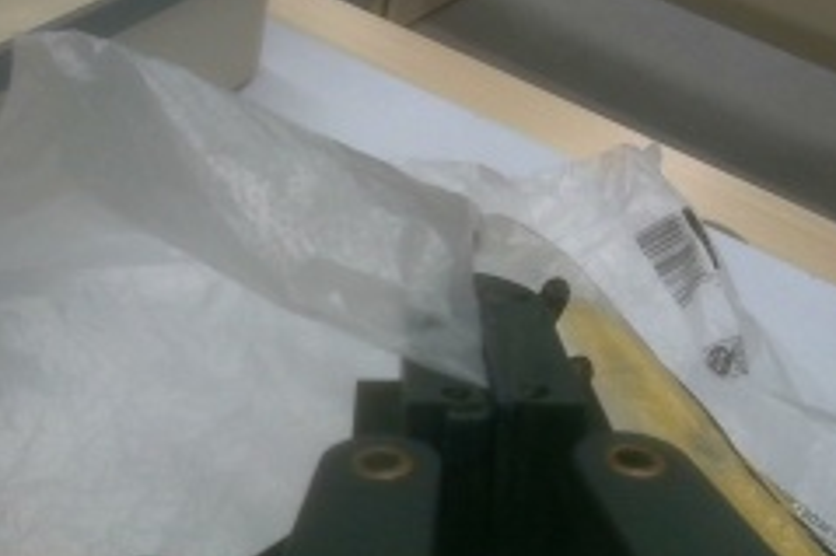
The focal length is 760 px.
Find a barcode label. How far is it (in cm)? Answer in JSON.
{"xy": [669, 243], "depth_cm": 31.7}
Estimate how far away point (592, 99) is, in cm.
189.9
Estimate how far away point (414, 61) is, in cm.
51.7
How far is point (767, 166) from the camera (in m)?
1.835
